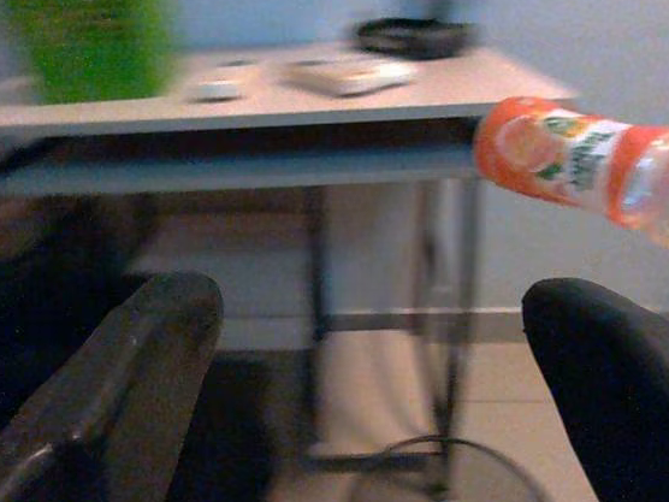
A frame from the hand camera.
3D dist point [607, 494] to the bottle located at [586, 170]: 0.253 m
distance camera to the bottle located at [586, 170]: 0.287 m
farther from camera (point [601, 344] vs point [461, 308]): point [461, 308]
point [408, 455] distance to camera: 0.867 m
